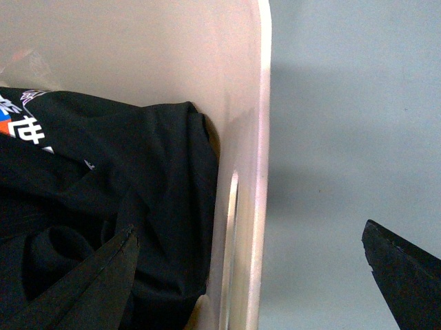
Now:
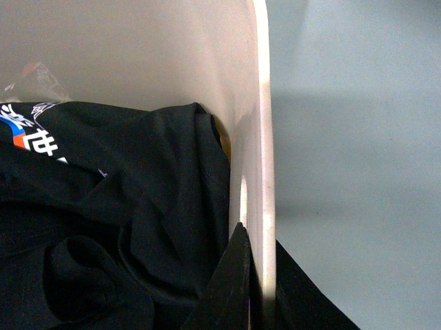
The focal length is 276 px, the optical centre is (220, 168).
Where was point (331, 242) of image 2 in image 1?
[343, 224]
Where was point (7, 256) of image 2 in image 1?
out of view
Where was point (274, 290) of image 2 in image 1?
on the gripper
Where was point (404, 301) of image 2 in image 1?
hidden
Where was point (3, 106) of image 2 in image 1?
out of view
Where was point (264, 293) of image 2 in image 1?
on the gripper
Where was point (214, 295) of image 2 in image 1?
on the gripper
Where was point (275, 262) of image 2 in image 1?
on the gripper
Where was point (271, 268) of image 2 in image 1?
on the gripper
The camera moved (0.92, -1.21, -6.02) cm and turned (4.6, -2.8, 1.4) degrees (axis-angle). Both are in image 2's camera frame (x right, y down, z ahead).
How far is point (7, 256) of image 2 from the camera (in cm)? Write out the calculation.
Same point in image 1: out of view, so can't triangulate
Depth by eye ≈ 21.3 cm
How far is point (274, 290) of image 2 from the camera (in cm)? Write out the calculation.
Same point in image 1: it moves with the camera, so can't triangulate
Depth by eye ≈ 6.8 cm
